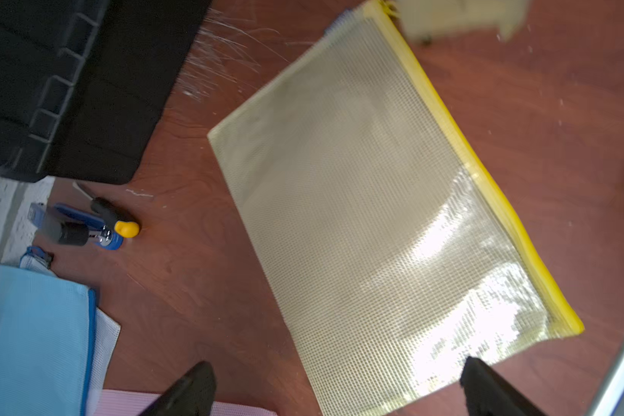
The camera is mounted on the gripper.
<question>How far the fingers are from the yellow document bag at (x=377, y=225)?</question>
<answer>17.1 centimeters</answer>
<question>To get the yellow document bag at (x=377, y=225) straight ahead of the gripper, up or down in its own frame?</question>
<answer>down</answer>
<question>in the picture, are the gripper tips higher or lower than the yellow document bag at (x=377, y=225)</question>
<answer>lower</answer>
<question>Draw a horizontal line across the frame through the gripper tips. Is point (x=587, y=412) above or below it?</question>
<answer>below</answer>
